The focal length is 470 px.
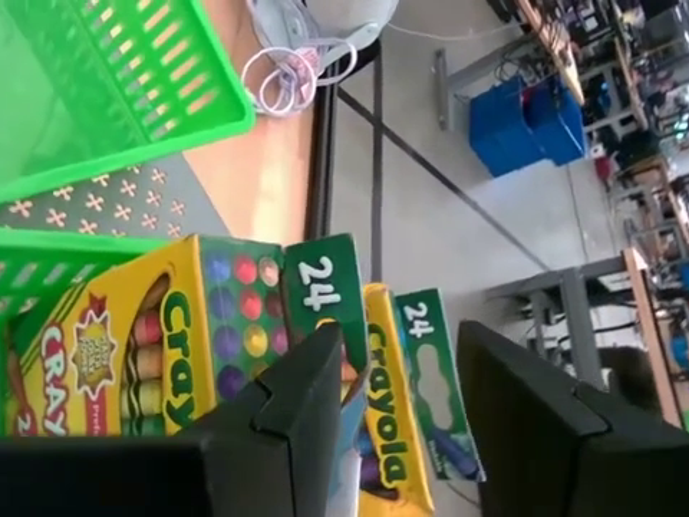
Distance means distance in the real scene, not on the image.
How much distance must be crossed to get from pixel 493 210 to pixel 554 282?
667 mm

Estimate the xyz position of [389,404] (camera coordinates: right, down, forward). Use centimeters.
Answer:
(1.5, 4.8, 15.2)

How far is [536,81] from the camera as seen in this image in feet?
9.726

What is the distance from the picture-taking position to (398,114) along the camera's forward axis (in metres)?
2.438

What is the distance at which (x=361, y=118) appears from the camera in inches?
85.71

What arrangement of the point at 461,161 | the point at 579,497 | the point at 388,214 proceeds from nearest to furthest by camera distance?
the point at 579,497, the point at 388,214, the point at 461,161

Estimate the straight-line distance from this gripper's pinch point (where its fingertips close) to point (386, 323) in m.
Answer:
0.046

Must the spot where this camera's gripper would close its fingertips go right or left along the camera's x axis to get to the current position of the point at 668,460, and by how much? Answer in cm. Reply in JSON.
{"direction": "right", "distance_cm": 1.7}

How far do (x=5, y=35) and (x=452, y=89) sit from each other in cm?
304.7

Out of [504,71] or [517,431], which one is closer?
[517,431]

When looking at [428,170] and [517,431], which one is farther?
[428,170]

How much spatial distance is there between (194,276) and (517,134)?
310.8 centimetres

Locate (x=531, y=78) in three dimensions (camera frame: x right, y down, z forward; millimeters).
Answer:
(1218, -1169, 2982)

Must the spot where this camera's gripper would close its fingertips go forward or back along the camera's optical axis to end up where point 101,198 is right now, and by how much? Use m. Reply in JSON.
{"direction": "forward", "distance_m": 0.077}

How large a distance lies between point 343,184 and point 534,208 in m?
2.305

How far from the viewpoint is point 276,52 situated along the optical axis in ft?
1.595

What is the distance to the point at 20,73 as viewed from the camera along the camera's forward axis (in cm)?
18.7

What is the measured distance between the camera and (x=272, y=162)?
1.563ft

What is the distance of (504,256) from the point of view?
303.5cm

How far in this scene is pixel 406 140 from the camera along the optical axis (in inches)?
96.20

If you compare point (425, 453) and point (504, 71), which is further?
point (504, 71)

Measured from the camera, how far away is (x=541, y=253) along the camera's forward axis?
11.540ft

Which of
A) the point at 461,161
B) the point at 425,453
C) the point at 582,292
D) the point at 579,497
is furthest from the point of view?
the point at 461,161

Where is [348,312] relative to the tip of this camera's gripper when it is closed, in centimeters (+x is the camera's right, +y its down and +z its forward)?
(-1.2, -0.7, -0.4)

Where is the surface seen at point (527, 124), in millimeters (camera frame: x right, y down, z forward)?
(1148, -840, 2881)

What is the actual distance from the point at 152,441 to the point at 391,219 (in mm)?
2134

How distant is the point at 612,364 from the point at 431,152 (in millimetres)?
1522
